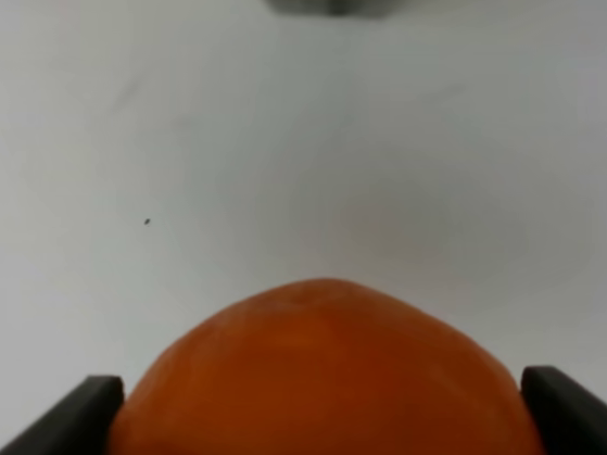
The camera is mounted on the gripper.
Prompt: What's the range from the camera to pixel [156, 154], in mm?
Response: The distance between the camera and pixel [156, 154] comes out to 193 millimetres.

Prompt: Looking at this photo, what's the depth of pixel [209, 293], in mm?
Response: The distance between the camera and pixel [209, 293] comes out to 200 millimetres.

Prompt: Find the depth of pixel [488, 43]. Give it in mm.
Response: The image puts pixel [488, 43] at a depth of 188 millimetres.

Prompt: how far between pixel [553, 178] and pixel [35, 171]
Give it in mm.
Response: The distance from pixel [553, 178] to pixel [35, 171] is 152 millimetres.

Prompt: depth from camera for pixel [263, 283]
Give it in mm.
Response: From the viewpoint of this photo, pixel [263, 283] is 200 millimetres away.

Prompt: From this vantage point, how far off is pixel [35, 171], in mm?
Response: From the lens, pixel [35, 171] is about 193 millimetres away.

